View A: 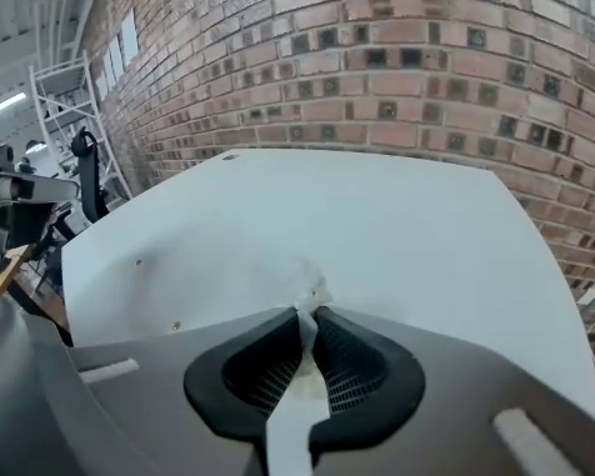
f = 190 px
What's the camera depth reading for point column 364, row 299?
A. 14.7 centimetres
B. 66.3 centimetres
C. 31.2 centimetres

A.

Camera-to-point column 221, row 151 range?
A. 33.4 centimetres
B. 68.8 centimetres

B.

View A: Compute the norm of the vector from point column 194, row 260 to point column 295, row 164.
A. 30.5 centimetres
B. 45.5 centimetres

A.

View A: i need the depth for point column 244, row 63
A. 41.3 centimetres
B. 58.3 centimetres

A.

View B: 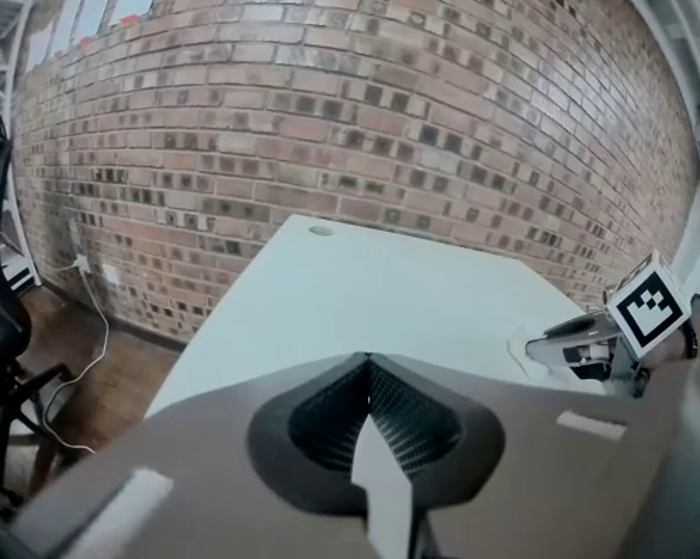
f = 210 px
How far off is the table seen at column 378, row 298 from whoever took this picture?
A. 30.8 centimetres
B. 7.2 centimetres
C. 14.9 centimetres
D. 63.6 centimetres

A.

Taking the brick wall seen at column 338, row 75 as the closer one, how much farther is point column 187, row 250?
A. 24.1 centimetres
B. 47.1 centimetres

A.

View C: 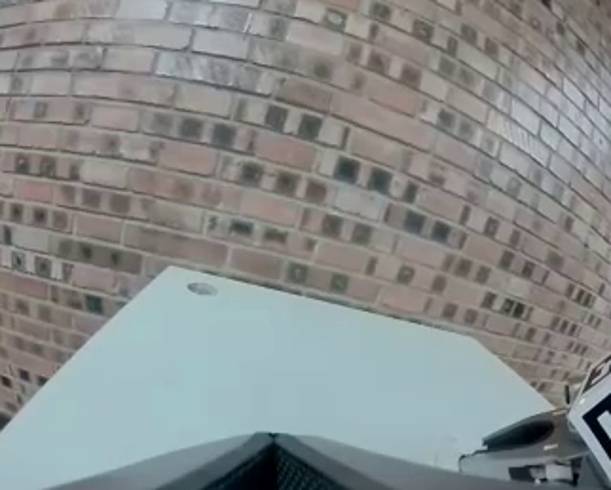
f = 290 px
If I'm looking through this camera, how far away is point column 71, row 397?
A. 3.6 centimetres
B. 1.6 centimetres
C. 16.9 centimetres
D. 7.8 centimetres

C.

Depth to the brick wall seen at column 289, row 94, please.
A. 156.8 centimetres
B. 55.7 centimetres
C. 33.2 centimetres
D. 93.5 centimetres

B.

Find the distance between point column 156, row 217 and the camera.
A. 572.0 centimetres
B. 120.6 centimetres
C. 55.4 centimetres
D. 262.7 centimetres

C.

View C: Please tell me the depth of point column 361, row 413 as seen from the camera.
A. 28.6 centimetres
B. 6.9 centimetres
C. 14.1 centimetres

A.

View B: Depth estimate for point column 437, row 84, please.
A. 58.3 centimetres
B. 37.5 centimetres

B.

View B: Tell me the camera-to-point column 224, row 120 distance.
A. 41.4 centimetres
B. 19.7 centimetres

A.

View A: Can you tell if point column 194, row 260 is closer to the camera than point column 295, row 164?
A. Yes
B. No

A.

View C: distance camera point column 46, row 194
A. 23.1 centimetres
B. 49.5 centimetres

B.

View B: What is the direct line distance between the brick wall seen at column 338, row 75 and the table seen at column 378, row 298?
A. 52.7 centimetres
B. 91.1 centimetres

A.

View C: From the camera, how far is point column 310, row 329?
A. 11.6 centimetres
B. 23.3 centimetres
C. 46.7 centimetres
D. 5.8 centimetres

C.

